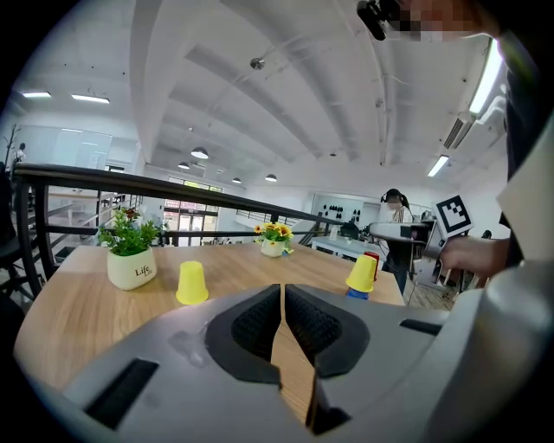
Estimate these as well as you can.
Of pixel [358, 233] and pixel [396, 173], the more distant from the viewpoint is pixel [396, 173].
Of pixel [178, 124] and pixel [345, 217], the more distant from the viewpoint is pixel [345, 217].
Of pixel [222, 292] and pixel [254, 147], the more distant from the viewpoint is pixel [254, 147].
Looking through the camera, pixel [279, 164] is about 6.31 m away.
